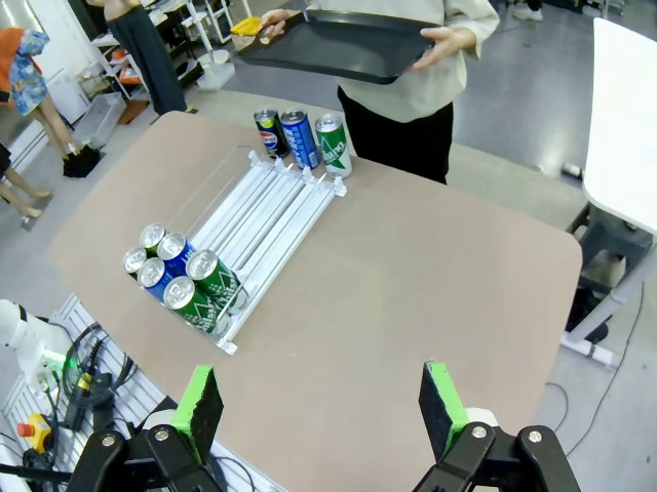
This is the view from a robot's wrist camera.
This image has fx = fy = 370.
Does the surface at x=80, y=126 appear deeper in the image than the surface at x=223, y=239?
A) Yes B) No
A)
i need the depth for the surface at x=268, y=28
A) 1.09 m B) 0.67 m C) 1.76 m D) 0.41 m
B)
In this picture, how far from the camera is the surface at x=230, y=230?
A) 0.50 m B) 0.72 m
B)
